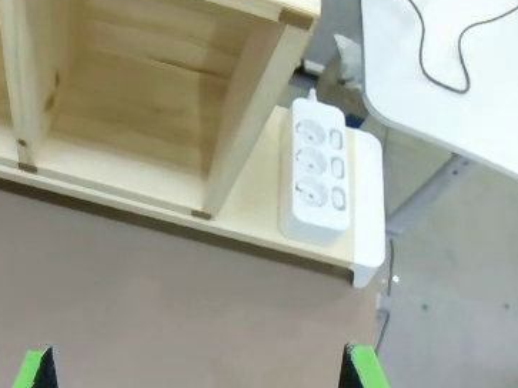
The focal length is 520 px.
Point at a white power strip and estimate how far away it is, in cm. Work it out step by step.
Position in the image: (314, 143)
Opposite edges: (281, 171), (347, 171)
Apparent span = 347 - 281 = 66 px
True span ~ 7.6 cm
Depth = focal length * true span / apparent span = 520 * 7.6 / 66 = 59.9 cm
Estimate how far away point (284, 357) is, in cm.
54.9
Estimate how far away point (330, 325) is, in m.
0.58
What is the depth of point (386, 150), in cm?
194.4
